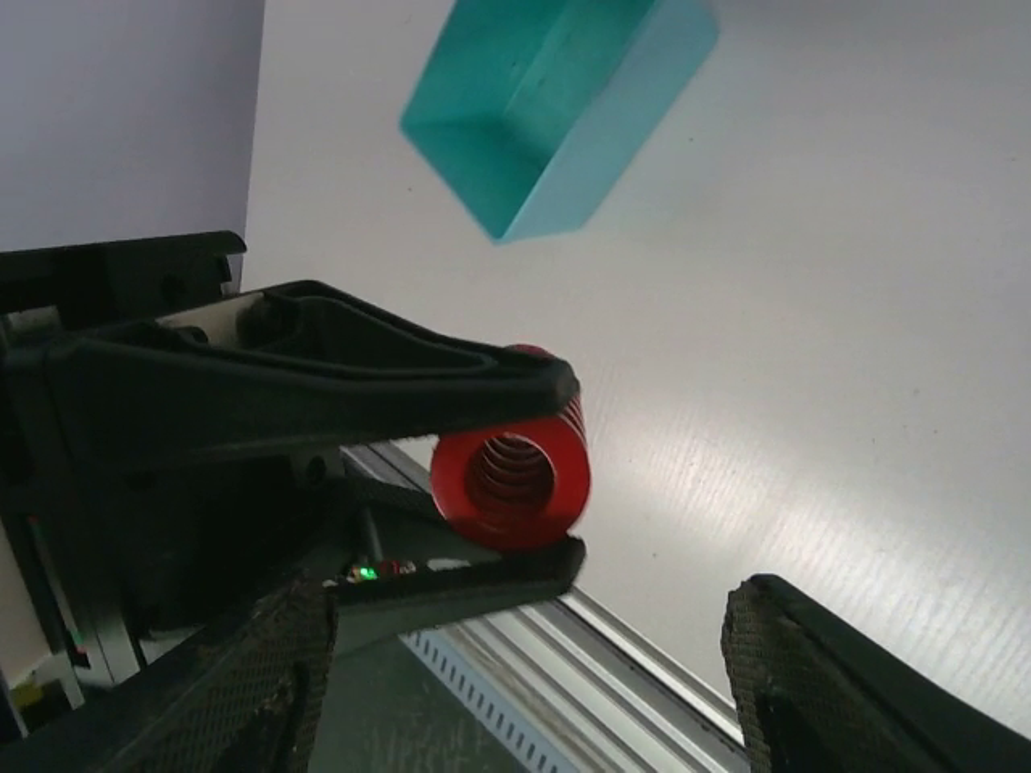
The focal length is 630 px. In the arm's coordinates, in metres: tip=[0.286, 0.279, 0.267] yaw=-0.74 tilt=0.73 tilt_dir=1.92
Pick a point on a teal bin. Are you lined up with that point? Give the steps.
Teal bin: at (538, 97)
Where the gripper would land, going straight down: (585, 566)
Offset right in the image ≈ -0.180 m
Offset up in the image ≈ 0.165 m
Image right, in the arm's axes = (cos(yaw), sin(yaw)) = (cos(-0.74), sin(-0.74)) = (0.738, -0.674)
Image up, in the arm's axes = (-sin(yaw), cos(yaw)) = (0.674, 0.738)
Move = offset right · image right + offset up · image up = -0.180 · (0.738, -0.674) + 0.165 · (0.674, 0.738) = (-0.022, 0.243) m
Target = tip + move = (0.286, 0.279) + (-0.022, 0.243) = (0.264, 0.522) m
Distance to move = √((-0.022)² + 0.243²) = 0.244 m
Lined up (within 0.02 m)? 0.244 ≥ 0.02, so no
